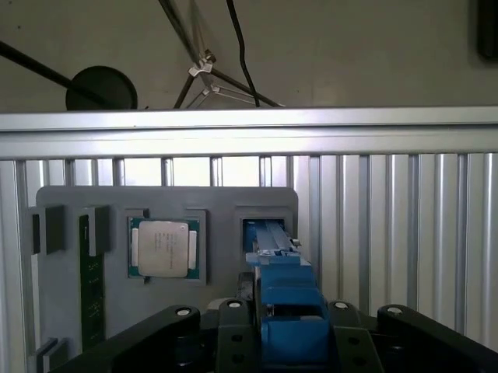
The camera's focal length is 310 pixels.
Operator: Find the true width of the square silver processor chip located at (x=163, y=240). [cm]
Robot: approximately 3.8 cm
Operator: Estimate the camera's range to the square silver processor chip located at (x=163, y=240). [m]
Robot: approximately 0.225 m
